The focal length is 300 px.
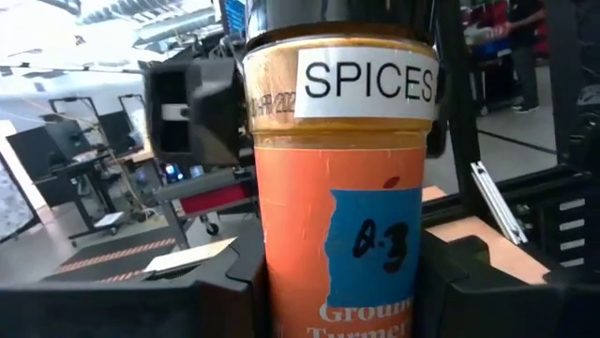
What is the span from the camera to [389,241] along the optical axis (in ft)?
0.198

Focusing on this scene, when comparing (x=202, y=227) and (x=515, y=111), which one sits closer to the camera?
(x=202, y=227)

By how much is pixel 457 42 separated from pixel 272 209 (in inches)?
21.84

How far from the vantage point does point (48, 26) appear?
372.8cm

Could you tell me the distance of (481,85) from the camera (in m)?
4.239

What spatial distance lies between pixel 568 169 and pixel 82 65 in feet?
16.129

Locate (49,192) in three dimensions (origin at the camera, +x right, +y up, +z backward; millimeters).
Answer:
(-3009, -238, -3568)

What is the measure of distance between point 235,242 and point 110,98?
4.826 meters

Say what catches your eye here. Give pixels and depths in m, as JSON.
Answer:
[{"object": "orange spice jar", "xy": [342, 189], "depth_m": 0.057}]

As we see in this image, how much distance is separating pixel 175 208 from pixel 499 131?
11.415 ft

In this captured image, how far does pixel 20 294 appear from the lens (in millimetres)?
35

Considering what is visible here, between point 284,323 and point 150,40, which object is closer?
point 284,323

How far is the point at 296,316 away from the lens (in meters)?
0.063

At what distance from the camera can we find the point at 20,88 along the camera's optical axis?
369.9 centimetres

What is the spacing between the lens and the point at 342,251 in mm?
59

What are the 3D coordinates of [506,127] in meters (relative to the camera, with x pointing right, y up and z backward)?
(2.368, 0.518, -3.487)

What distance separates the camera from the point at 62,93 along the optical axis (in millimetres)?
3881

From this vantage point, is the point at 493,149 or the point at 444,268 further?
the point at 493,149
